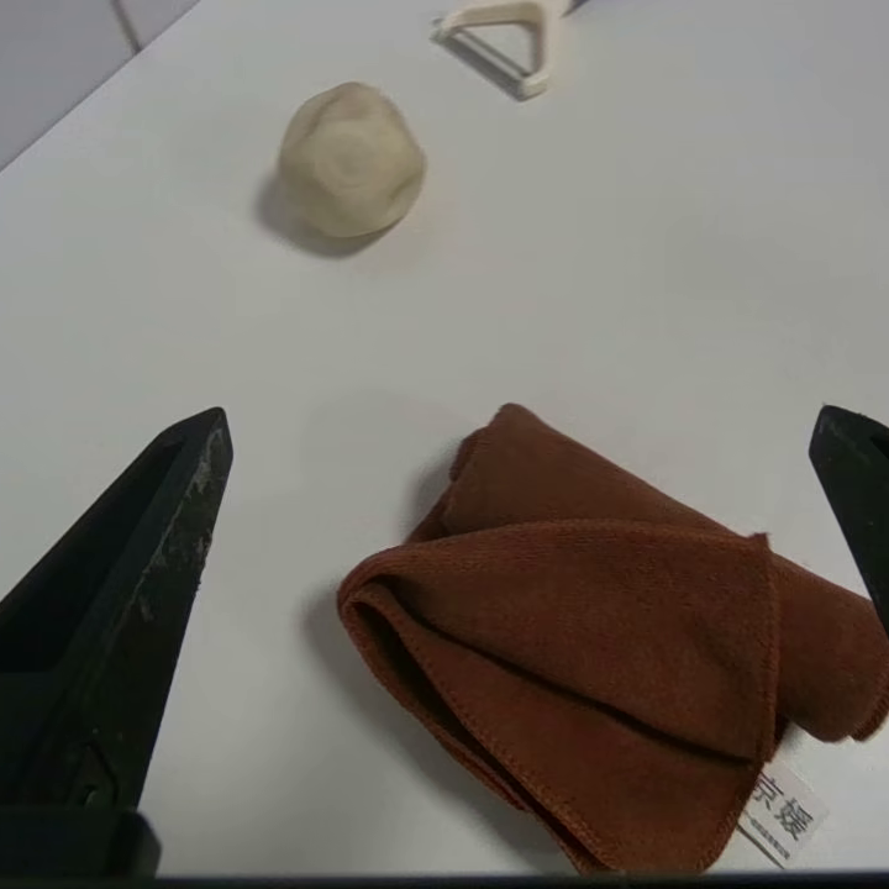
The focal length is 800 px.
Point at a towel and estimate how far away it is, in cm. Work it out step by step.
Pixel: (598, 637)
Edges: (447, 488), (760, 768)
Apparent size = sqrt((760 - 447)^2 + (768 - 488)^2) = 420 px
Actual size: about 14.2 cm
Depth = focal length * actual size / apparent size = 800 * 14.2 / 420 = 27.0 cm
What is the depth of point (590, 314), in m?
0.353
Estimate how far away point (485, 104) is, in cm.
39.9
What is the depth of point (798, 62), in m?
0.407
